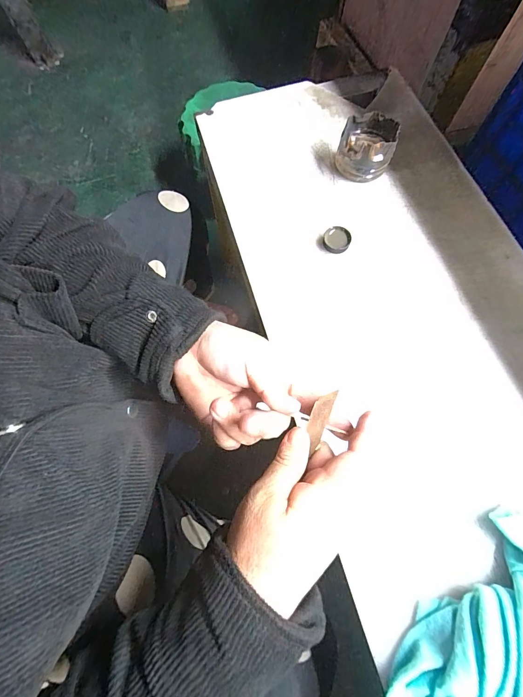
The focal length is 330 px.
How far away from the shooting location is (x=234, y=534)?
8.47 inches

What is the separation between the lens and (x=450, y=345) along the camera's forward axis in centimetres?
35.0

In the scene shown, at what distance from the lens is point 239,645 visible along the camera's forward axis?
0.629ft

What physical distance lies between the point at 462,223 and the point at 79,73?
167.4 cm

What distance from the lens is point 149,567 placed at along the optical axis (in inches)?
13.79

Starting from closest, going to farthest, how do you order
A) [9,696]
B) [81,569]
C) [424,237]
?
[9,696] → [81,569] → [424,237]

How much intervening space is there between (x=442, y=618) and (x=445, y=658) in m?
0.02

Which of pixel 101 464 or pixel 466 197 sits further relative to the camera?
pixel 466 197

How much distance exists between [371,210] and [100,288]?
0.33m

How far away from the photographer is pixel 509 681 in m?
0.23

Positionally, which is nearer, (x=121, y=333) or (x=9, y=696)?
(x=9, y=696)

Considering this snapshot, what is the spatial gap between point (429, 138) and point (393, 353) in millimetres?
297

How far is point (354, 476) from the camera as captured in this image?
0.34 m

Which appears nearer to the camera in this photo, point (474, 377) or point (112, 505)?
point (112, 505)

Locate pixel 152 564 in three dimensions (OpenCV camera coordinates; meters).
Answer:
(-0.114, 0.220, 0.352)

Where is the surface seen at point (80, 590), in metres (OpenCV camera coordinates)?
(-0.113, 0.149, 0.212)

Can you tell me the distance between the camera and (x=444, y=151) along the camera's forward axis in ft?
1.34

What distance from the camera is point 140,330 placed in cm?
26.3

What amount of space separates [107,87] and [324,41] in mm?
895

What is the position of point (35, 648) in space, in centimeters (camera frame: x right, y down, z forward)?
(-11.9, 15.7, 18.1)

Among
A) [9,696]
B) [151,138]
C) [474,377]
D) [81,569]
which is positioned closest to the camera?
[9,696]

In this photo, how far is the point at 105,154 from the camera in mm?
1146

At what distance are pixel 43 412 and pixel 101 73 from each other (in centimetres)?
171.0
